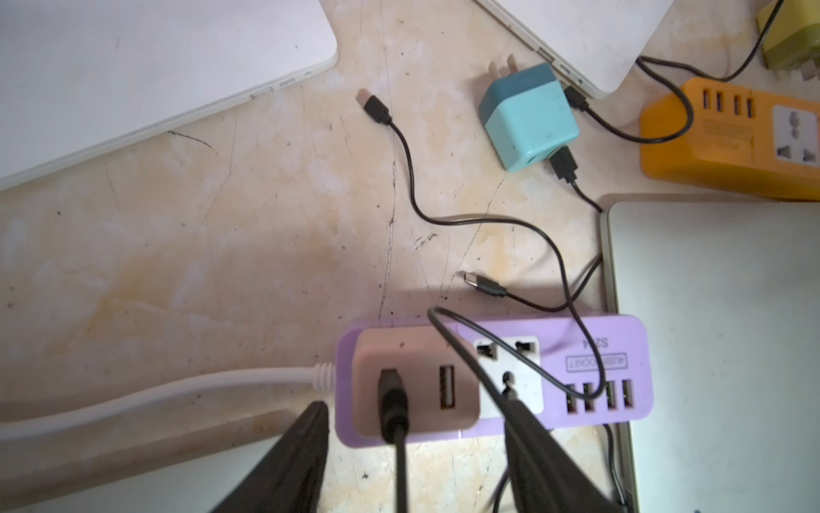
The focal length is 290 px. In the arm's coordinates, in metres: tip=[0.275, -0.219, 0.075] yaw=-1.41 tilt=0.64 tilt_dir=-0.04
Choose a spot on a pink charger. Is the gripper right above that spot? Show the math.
Pink charger: at (415, 387)
Going straight down, the gripper lands at: (413, 416)
Offset right in the image ≈ -0.001 m
Offset up in the image ≈ 0.011 m
Image right, in the arm's axes = (cos(yaw), sin(yaw)) = (cos(-1.41), sin(-1.41)) = (0.160, -0.987)
Image up, in the arm's axes = (-sin(yaw), cos(yaw)) = (0.987, 0.160)
Move = offset right × image right + offset up × image up = -0.001 × (0.160, -0.987) + 0.011 × (0.987, 0.160) = (0.011, 0.003) m
Goal = tip + move = (0.275, -0.219) + (0.011, 0.003) = (0.286, -0.216) m
Distance to move = √(0.011² + 0.003²) = 0.011 m
Lined up (within 0.02 m)? 0.011 < 0.02, so yes
